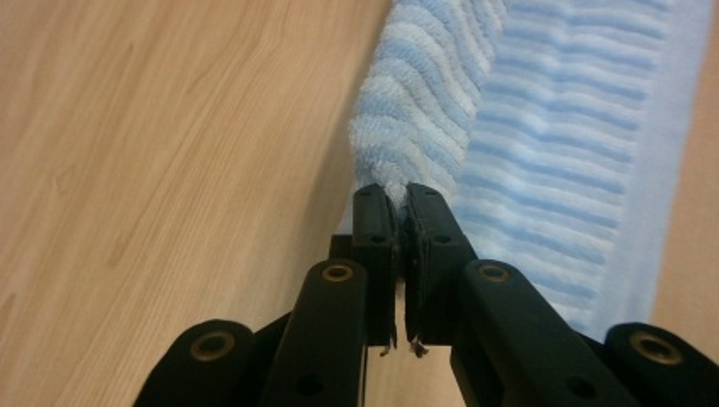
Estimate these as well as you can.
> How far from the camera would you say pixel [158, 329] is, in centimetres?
Around 20.7 centimetres
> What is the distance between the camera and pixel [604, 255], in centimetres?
Around 18.7 centimetres
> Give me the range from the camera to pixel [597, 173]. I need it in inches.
Around 7.7 inches
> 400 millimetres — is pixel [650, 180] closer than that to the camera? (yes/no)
Yes
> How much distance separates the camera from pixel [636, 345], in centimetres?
Around 5.8 centimetres
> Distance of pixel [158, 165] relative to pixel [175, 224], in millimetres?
Around 42 millimetres
